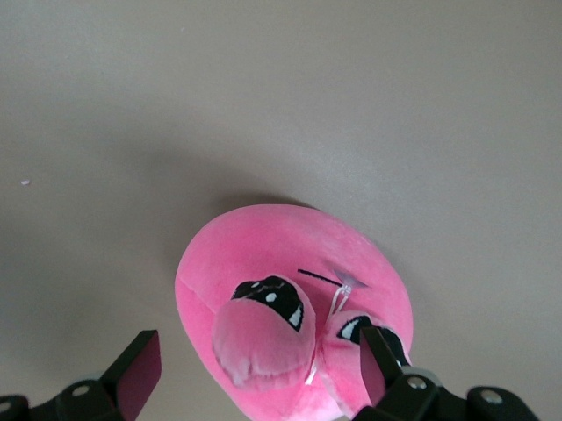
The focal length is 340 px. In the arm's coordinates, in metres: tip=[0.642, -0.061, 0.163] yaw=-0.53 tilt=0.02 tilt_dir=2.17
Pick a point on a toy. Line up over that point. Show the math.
Toy: at (290, 297)
Going straight down, the gripper lands at: (260, 335)
Error right in the picture ≈ 0.015 m
Error up in the picture ≈ 0.014 m
Picture right, in the arm's axes = (cos(yaw), sin(yaw)) = (cos(-0.53), sin(-0.53)) = (0.863, -0.506)
Picture up, in the arm's axes = (-sin(yaw), cos(yaw)) = (0.506, 0.863)
Move = error right × picture right + error up × picture up = 0.015 × (0.863, -0.506) + 0.014 × (0.506, 0.863) = (0.020, 0.004) m
Target = tip + move = (0.642, -0.061) + (0.020, 0.004) = (0.662, -0.057) m
Distance to move = √(0.020² + 0.004²) = 0.02040 m
Lined up already (within 0.02 m)? 0.02040 ≥ 0.02, so no
